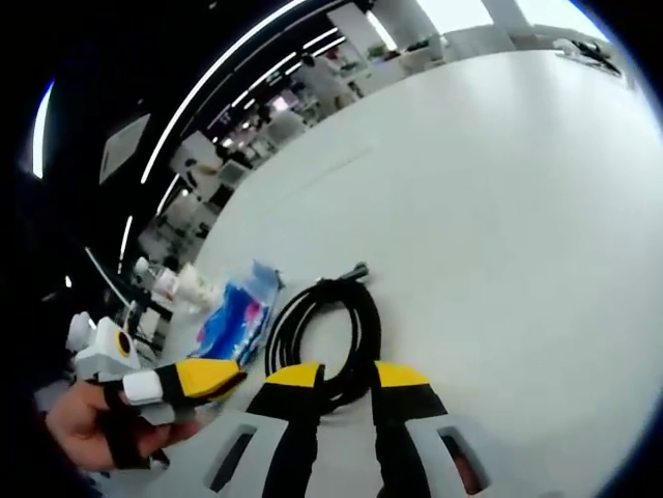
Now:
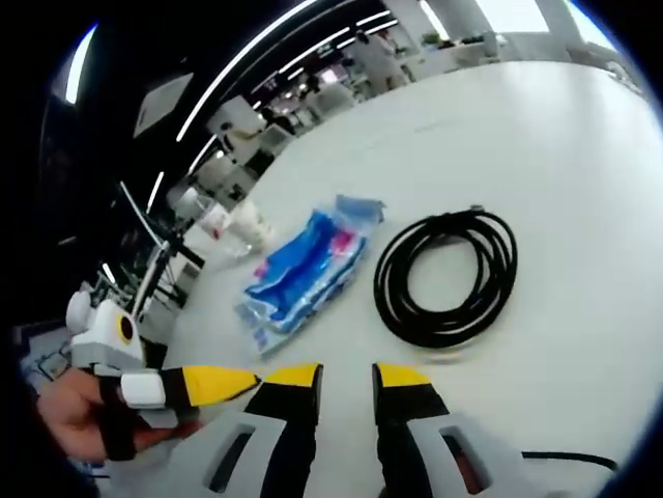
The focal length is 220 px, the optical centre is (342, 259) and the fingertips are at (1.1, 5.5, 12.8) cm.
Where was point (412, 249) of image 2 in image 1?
[300, 319]
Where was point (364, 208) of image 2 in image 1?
[267, 277]
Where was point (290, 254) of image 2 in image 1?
[219, 321]
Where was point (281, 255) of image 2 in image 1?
[213, 322]
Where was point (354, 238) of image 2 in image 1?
[260, 307]
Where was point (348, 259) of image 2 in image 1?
[256, 328]
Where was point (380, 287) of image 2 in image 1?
[272, 363]
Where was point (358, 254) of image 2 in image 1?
[263, 323]
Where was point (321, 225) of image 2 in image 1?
[234, 297]
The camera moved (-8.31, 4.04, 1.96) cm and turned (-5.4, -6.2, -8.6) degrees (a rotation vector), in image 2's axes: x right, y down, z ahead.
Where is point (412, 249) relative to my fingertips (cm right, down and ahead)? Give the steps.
Same point in image 1: (300, 319)
Lens distortion: small
Without the rotation = (300, 319) rotated by (5.4, 6.2, 8.6) degrees = (318, 292)
Shift in x = 318 - 412 = -94 px
Pixels from centre = 318 - 342 = -24 px
Depth = (focal length * move right - pixels from centre * move ahead) / shift = (220 * (-8.31) - (-24) * 1.96) / (-94) = (-1828.2 - (-47.04)) / (-94) = -1781.16 / (-94) = 18.9 cm
Right of the camera ≈ 6.3 cm
Down from the camera ≈ -0.9 cm
Offset = (right, down, depth) - fingertips = (6.3, -0.9, 18.9) - (1.1, 5.5, 12.8) = (5.2, -6.4, 6.1) cm
Would the fingertips close on that exact spot? no
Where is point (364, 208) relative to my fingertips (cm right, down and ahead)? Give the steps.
Same point in image 1: (267, 277)
Lens distortion: small
Without the rotation = (267, 277) rotated by (5.4, 6.2, 8.6) degrees = (292, 247)
Shift in x = 292 - 364 = -72 px
Pixels from centre = 292 - 342 = -50 px
Depth = (focal length * move right - pixels from centre * move ahead) / shift = (220 * (-8.31) - (-50) * 1.96) / (-72) = (-1828.2 - (-98)) / (-72) = -1730.2 / (-72) = 24.0 cm
Right of the camera = (x - centre x) * depth / focal length = (364 - 342) * 24.0 / 220 = 2.4 cm
Down from the camera = (y - centre y) * depth / focal length = (208 - 259) * 24.0 / 220 = -5.6 cm
Offset = (right, down, depth) - fingertips = (2.4, -5.6, 24.0) - (1.1, 5.5, 12.8) = (1.3, -11.1, 11.2) cm
Would the fingertips close on that exact spot? no
